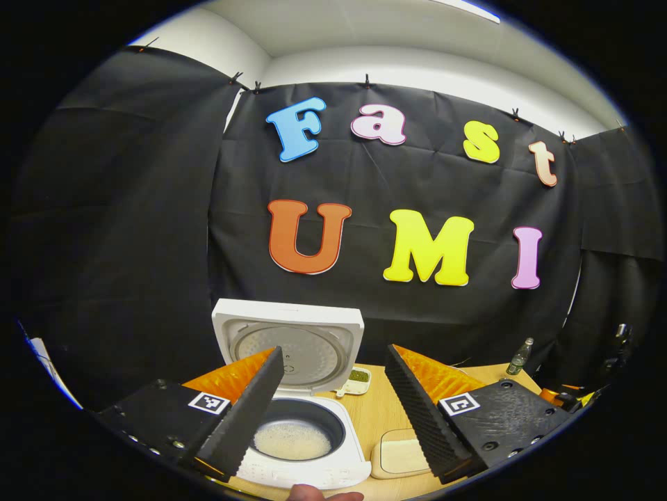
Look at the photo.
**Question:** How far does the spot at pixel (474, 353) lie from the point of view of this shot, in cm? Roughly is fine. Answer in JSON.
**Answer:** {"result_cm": 73}

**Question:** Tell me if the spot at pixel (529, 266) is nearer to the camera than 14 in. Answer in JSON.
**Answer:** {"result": false}

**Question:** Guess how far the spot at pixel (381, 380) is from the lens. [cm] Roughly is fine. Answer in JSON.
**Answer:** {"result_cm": 60}

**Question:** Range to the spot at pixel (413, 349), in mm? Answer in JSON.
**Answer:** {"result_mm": 749}

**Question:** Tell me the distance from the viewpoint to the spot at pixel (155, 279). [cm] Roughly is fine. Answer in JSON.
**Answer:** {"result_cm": 58}

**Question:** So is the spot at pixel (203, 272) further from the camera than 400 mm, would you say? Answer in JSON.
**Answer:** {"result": true}

